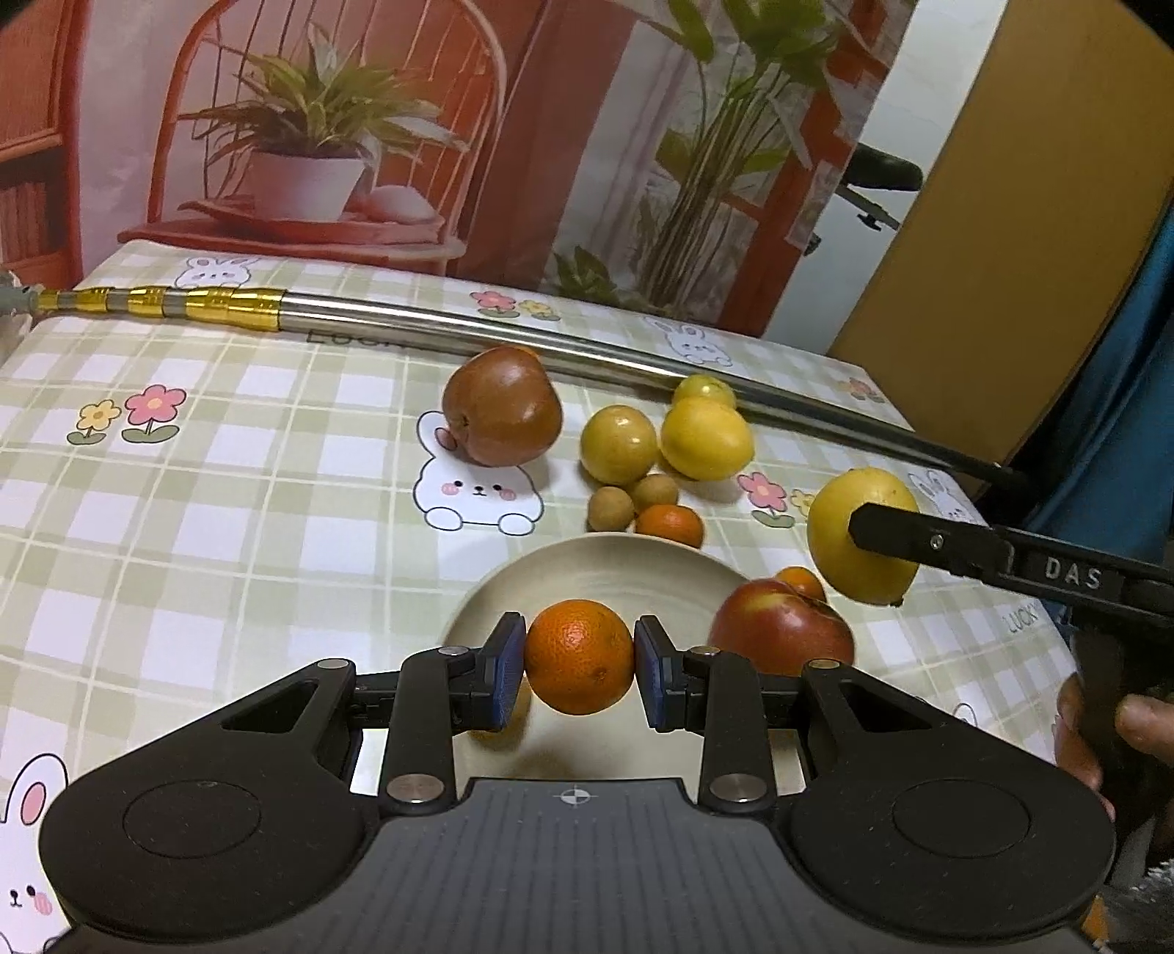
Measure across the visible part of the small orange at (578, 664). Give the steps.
Physical size ~ 3.2 cm
Edge pixels: (578, 599), (578, 715)
Apparent size = 715 - 599 = 116 px
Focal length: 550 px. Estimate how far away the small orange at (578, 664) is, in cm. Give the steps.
Distance from the camera = focal length * physical size / apparent size = 550 * 3.2 / 116 = 15.2 cm
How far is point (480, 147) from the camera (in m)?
0.55
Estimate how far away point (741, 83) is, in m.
0.54
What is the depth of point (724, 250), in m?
0.72
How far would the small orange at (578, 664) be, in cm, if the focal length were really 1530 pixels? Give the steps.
Distance from the camera = focal length * physical size / apparent size = 1530 * 3.2 / 116 = 42.2 cm
